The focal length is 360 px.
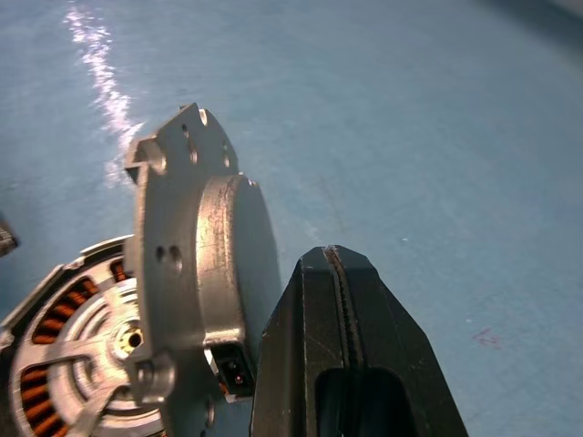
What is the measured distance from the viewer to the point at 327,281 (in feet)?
0.251

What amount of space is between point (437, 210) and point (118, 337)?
0.197m

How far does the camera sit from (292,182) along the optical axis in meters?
0.237

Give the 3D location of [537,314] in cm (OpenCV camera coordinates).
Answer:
(13.8, 5.4, 19.8)

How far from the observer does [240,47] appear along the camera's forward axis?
334mm

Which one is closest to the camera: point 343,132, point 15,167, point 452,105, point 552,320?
point 552,320

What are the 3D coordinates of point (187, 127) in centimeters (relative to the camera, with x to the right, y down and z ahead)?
(-2.8, -2.5, 10.1)

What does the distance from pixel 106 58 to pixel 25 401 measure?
277 millimetres

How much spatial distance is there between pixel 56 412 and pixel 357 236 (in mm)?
164

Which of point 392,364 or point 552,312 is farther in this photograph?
point 552,312

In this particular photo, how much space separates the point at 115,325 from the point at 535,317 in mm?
210

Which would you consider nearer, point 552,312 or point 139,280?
point 139,280

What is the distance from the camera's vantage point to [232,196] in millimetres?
100

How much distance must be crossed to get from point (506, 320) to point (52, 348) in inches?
8.37

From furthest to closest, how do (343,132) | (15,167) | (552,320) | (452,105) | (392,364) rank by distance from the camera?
(452,105) → (343,132) → (15,167) → (552,320) → (392,364)

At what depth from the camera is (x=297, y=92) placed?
0.980 feet

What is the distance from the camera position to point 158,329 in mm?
72

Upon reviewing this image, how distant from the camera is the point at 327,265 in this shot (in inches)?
3.27

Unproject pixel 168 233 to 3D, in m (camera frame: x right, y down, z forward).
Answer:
(-0.026, 0.004, 0.080)

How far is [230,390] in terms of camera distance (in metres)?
0.086

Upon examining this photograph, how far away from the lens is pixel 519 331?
190mm

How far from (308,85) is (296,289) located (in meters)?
0.263

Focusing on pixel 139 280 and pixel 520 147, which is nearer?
pixel 139 280
